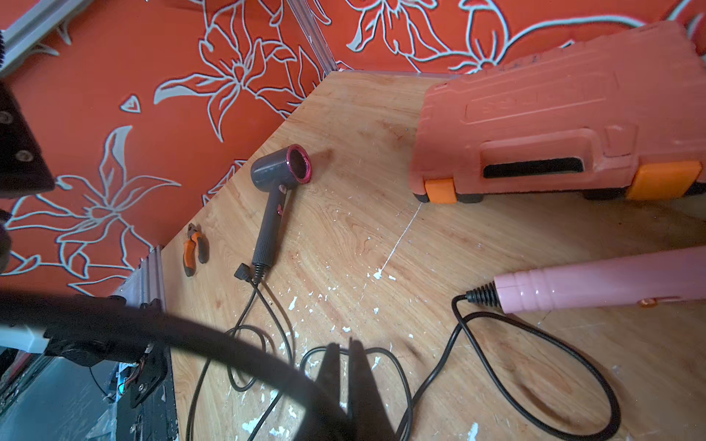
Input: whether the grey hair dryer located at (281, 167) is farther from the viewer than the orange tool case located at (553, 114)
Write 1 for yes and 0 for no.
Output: 1
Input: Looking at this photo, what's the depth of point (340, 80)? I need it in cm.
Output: 71.4 centimeters or so.
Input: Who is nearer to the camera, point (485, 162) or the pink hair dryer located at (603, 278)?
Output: It's the pink hair dryer located at (603, 278).
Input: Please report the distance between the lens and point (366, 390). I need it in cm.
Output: 6.9 centimeters.
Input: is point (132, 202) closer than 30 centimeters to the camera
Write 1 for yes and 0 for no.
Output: 0
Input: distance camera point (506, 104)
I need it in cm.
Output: Somewhere near 30.9 centimeters.
